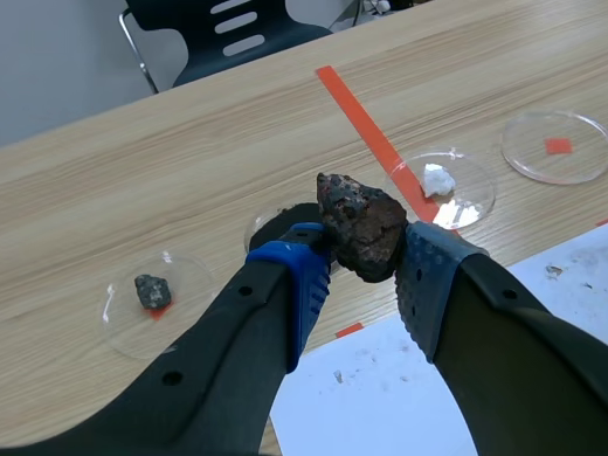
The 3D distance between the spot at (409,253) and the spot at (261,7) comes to 112.0 centimetres.
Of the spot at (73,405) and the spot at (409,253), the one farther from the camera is the spot at (73,405).
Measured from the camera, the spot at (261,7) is 111.4 centimetres away.
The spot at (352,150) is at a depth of 43.5 centimetres.
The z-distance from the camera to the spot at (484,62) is 48.6 centimetres.
